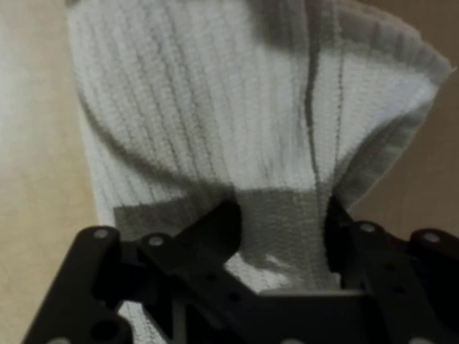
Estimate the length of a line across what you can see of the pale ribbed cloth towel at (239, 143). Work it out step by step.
Real size ≈ 12.2 cm
Opposite edges: (85, 143), (407, 143)
Size in the image = 407 − 85 = 322 px
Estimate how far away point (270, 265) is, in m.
0.149
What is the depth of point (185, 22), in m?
0.116
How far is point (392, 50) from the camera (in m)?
0.126
